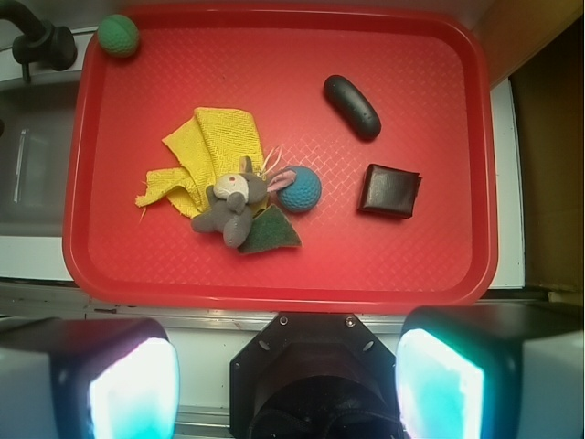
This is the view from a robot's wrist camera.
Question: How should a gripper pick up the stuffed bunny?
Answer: Close gently around its soft body rather than pulling on an ear, and watch that it doesn't drag the cloth along with it.

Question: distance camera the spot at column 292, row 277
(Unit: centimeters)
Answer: About 28.2 cm.

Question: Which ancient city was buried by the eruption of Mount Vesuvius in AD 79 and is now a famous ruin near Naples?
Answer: Pompeii

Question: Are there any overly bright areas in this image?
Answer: Yes, the tips of the gripper at the bottom left and right glow a washed-out white and cyan.

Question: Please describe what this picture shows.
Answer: A red tray seen from above holds a grey toy bunny, a yellow cloth, a blue ball, a dark green scrap and two dark objects, with a green ball at its top left corner and a gripper at the bottom.

